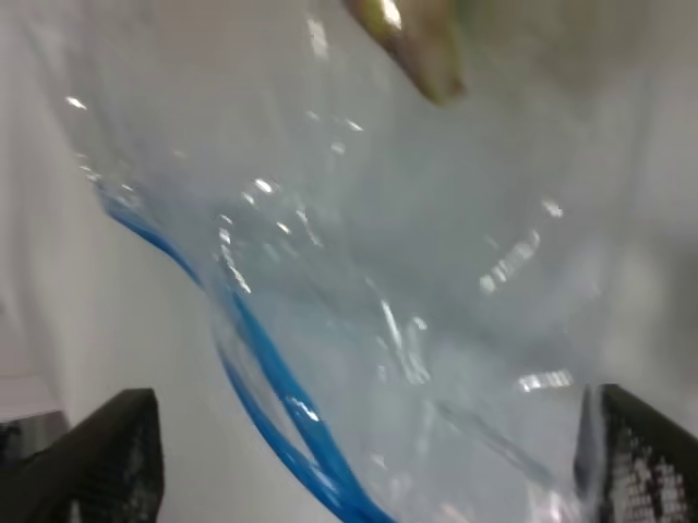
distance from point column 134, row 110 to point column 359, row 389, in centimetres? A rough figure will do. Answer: 22
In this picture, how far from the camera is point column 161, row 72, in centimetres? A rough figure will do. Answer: 32
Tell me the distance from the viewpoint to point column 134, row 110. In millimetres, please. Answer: 352
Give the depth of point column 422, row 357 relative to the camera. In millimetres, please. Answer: 191
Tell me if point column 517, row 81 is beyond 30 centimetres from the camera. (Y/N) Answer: N
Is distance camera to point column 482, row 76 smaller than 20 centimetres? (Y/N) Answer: Y
